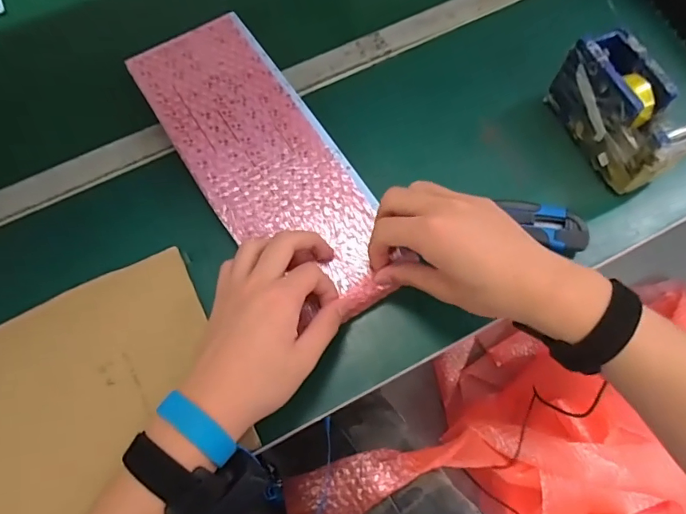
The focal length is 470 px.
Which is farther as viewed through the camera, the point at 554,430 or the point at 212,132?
the point at 554,430

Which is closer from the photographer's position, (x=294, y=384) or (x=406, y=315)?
(x=294, y=384)

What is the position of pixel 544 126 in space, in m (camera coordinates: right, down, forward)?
(0.206, -0.134, 0.481)

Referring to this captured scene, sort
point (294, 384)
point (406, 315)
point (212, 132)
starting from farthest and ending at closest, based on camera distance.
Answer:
point (212, 132) > point (406, 315) > point (294, 384)

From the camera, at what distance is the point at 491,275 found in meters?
0.314

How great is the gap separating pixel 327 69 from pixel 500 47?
190 millimetres

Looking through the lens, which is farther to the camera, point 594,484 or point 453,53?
point 594,484

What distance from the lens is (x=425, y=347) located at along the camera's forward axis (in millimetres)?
402

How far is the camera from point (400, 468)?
469 mm

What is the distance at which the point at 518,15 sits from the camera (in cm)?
53.3

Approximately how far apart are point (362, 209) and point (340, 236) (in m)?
0.033

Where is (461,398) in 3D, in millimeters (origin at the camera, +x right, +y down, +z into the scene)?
(272, 327, 1071)

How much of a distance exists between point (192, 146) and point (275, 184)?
0.094 metres

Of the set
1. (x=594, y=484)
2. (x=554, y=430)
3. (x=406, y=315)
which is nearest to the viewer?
(x=406, y=315)

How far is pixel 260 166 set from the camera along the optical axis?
0.441 metres

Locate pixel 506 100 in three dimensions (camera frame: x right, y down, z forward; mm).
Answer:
(171, -164, 491)

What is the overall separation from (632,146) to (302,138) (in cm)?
29.5

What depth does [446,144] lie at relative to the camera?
0.498 metres

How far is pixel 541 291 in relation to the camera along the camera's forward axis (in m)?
0.308

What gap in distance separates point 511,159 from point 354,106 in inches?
6.89

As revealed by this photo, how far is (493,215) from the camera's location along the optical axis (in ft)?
1.145

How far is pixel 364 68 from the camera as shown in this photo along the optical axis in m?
0.516

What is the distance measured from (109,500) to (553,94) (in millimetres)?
518
